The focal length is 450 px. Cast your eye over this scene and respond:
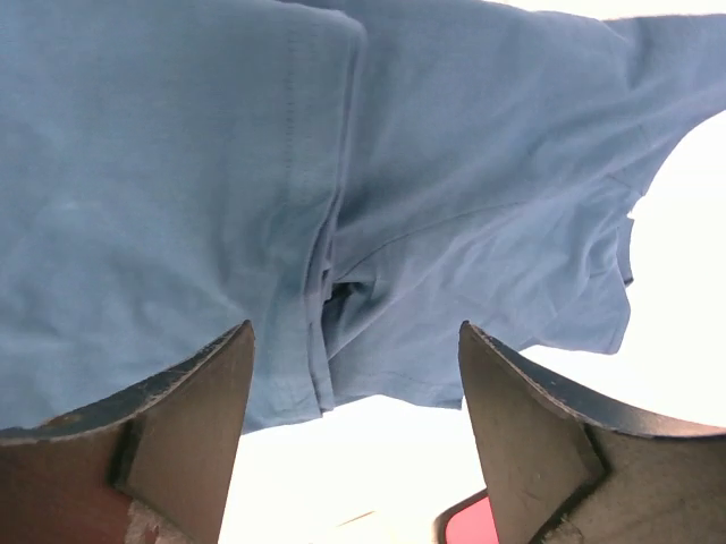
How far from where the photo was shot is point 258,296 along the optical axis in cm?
20.6

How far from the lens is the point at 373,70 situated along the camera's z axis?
0.166m

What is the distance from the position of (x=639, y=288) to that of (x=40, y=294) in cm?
41.0

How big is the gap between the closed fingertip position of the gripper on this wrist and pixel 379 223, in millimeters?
67

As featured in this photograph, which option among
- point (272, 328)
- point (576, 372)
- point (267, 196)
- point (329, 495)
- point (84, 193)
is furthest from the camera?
point (576, 372)

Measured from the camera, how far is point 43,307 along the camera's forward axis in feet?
0.558

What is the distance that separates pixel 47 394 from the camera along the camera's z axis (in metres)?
0.192

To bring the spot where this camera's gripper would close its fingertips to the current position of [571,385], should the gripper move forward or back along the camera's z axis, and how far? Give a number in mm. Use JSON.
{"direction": "back", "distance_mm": 57}

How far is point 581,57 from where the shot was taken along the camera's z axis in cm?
19.5

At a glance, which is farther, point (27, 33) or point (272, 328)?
point (272, 328)

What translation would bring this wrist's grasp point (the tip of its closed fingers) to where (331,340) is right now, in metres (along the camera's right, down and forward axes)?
(-0.012, 0.012, 0.069)

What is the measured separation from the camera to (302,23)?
148 mm

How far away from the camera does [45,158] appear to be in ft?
0.470

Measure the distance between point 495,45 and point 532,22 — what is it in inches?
0.76

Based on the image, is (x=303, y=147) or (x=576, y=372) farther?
(x=576, y=372)

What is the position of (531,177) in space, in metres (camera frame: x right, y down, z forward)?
(0.086, -0.048, 0.223)

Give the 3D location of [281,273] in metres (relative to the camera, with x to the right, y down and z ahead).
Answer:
(-0.036, 0.000, 0.201)

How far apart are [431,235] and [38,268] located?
16.1 centimetres

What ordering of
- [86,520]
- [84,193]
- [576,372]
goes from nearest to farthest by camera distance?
[86,520], [84,193], [576,372]

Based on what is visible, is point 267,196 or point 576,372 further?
point 576,372

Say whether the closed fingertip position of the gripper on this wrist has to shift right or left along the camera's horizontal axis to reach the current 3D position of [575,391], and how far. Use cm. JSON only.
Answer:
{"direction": "right", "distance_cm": 4.5}

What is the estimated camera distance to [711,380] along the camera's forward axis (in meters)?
0.391

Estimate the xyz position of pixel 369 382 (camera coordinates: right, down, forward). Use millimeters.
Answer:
(5, 67, 271)

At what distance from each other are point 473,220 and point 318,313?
0.089 meters

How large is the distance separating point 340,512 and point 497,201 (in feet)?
0.964

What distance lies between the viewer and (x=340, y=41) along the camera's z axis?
15.6cm

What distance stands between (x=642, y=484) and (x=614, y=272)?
0.278m
